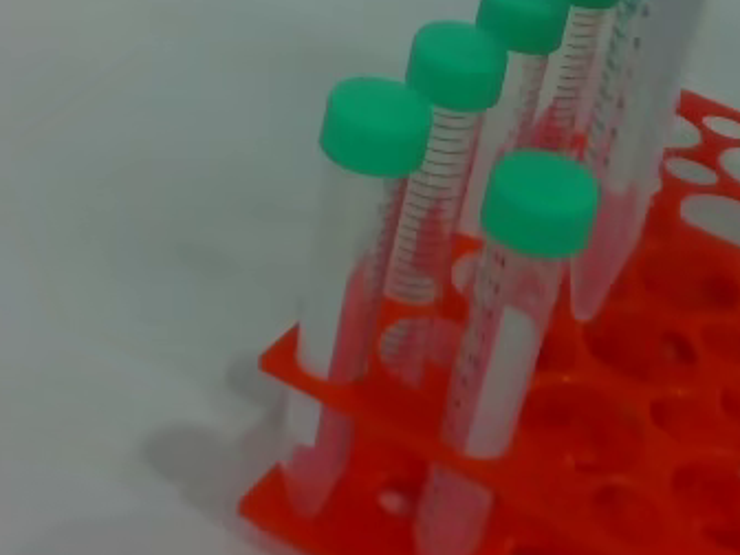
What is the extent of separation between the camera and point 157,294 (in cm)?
38.2

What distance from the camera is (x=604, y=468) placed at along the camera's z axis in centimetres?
28.3

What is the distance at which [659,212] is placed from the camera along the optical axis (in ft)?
1.22

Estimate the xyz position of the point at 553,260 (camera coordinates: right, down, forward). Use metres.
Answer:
(0.034, -0.003, 0.246)

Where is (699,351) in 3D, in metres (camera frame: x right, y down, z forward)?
(0.079, 0.018, 0.320)

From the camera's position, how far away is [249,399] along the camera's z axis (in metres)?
0.35

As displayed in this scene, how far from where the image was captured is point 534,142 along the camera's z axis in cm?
34.1

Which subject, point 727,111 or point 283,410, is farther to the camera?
point 727,111

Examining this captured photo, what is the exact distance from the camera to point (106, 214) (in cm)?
40.7

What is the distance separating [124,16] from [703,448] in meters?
0.30

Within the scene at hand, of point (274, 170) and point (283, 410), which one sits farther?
point (274, 170)

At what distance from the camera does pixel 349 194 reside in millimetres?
258

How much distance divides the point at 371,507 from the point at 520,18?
0.12m

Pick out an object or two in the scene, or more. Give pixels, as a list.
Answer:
- held tube (655, 40)

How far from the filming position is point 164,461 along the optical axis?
1.085 feet

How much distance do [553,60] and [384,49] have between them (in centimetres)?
20.6
